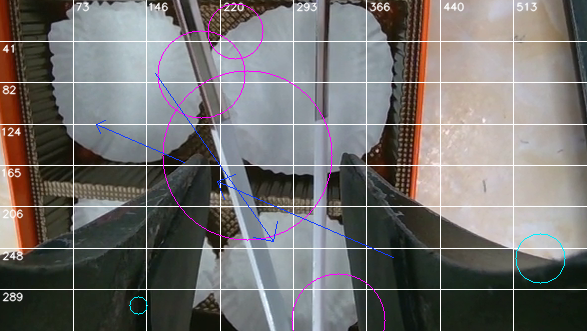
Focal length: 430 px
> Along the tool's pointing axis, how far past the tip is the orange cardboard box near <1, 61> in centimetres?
6.7 cm.
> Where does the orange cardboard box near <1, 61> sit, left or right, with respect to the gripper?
Left.
